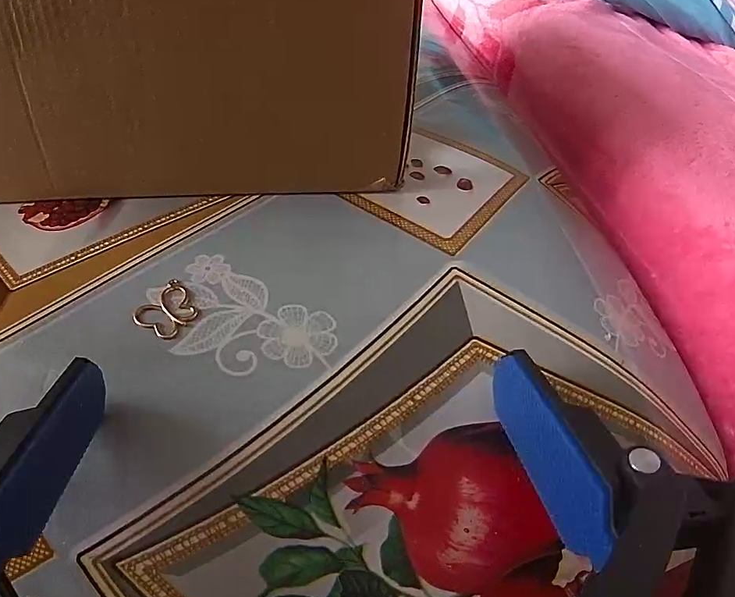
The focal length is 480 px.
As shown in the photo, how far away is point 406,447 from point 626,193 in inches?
6.28

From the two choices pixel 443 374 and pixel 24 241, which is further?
pixel 24 241

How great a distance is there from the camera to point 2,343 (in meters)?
0.117

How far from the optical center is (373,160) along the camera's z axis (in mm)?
171

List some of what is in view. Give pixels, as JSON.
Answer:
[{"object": "pink floral blanket", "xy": [731, 214]}]

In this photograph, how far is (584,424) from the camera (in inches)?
3.45

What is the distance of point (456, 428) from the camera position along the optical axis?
116 mm

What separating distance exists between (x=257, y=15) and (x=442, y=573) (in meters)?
0.157

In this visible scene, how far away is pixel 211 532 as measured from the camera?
0.304 feet

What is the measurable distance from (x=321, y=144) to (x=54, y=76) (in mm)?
101

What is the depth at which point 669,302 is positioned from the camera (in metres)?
0.165

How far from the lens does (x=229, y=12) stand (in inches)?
4.83

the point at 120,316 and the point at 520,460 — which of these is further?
the point at 120,316

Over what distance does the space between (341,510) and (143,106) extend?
0.459ft

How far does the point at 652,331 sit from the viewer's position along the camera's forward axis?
0.148m

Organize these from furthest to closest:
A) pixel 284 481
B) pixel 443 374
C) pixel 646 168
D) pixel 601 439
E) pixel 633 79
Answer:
pixel 633 79 → pixel 646 168 → pixel 443 374 → pixel 284 481 → pixel 601 439

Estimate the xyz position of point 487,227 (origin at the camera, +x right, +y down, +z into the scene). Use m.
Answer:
(0.044, -0.025, 0.171)

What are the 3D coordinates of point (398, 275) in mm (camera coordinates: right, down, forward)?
(10, -7, 153)
